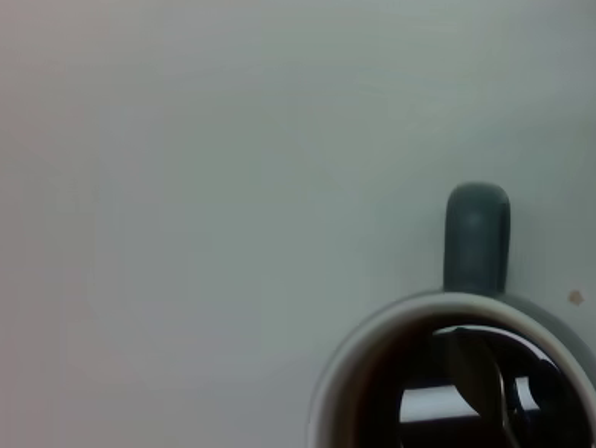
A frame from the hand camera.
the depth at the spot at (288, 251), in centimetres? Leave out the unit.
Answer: 35.0
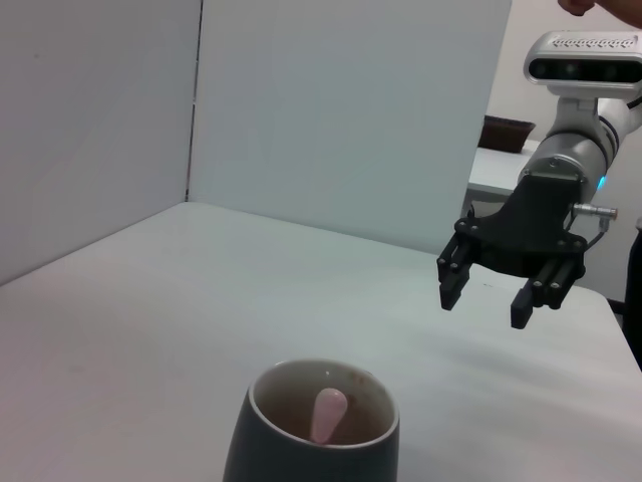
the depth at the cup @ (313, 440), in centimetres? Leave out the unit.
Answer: 28.2
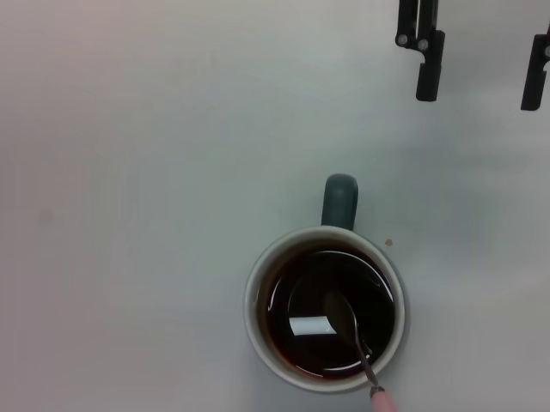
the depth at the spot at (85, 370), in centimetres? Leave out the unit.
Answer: 36.2
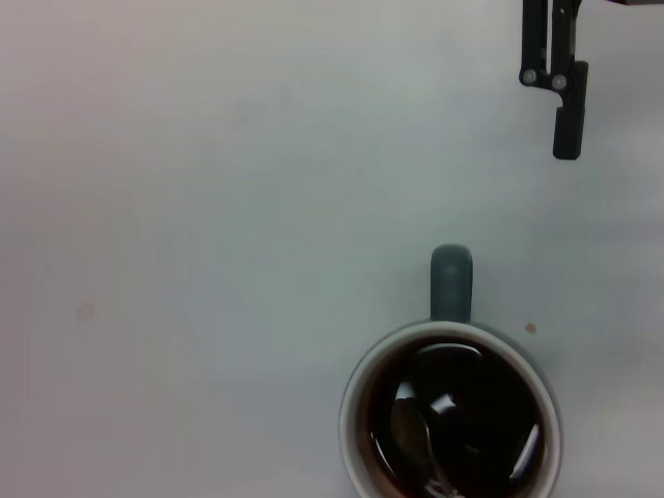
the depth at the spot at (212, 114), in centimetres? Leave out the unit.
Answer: 38.5
